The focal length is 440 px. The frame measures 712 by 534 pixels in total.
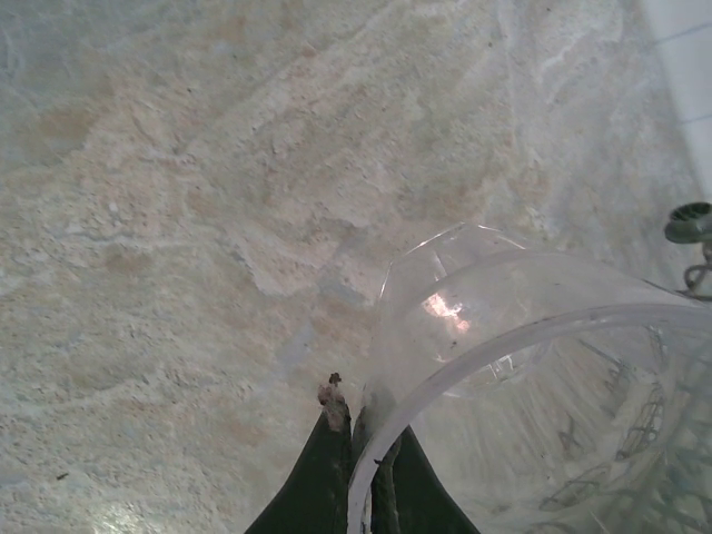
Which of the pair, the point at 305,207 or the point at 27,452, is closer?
the point at 27,452

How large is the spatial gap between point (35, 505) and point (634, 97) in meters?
0.402

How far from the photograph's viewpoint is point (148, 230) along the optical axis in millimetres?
153

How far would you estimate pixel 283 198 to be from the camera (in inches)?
7.03

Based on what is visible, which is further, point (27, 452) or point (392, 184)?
point (392, 184)

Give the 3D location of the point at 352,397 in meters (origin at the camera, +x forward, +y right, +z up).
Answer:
(0.195, -0.001, -0.057)

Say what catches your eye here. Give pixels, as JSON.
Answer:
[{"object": "clear glass", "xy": [502, 334]}]

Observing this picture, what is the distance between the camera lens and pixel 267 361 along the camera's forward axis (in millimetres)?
176

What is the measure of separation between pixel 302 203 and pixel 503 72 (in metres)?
0.146

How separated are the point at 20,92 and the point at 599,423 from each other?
208 millimetres

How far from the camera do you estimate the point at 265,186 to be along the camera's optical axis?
175mm

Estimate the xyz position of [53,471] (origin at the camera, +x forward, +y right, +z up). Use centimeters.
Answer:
(14.0, -9.8, -6.6)

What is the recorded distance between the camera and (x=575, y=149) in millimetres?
276

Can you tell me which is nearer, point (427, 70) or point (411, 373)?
point (411, 373)

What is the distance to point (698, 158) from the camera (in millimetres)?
393

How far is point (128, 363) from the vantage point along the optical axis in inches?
5.93

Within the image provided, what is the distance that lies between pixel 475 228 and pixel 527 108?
8.4 centimetres

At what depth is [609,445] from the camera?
13.1 centimetres
